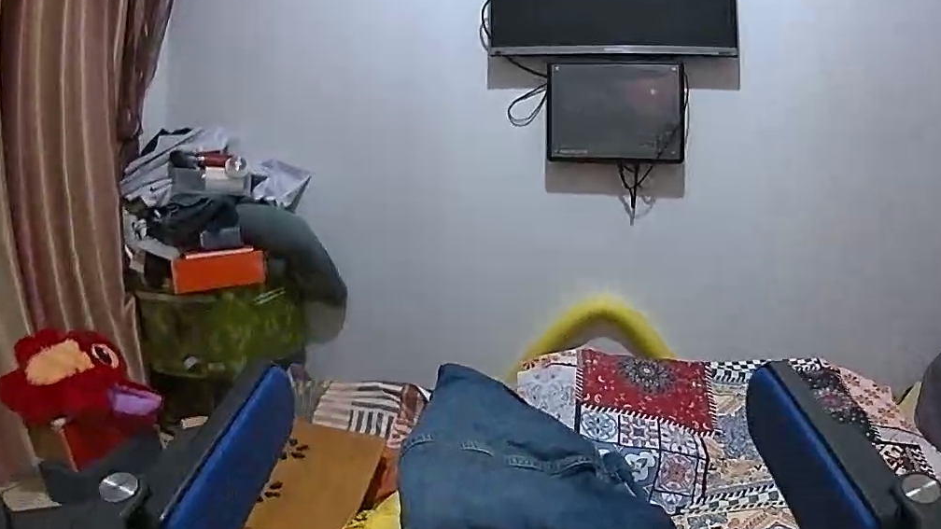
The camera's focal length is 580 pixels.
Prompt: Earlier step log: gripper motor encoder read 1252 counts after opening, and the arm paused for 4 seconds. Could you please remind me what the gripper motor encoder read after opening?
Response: The gripper motor encoder read 1252 counts after opening.

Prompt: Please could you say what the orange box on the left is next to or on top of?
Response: The orange box is on top of a green patterned object, beneath a pile of clothes and other items.

Prompt: Determine whether the smaller dark screen @ (615,110) is narrower than 260 mm. Answer yes or no.
Response: no

Prompt: How far does the smaller dark screen @ (615,110) sit from the red plush toy @ (69,370) (mm)? Tell me briefly.
Response: It comes to 1454 mm.

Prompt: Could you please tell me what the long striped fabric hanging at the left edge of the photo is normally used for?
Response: It is a curtain, normally used to cover a window or doorway for privacy and to block light.

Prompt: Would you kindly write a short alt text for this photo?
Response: A robot gripper's view of a cluttered room with a patterned cover, folded denim and a pale wall behind.

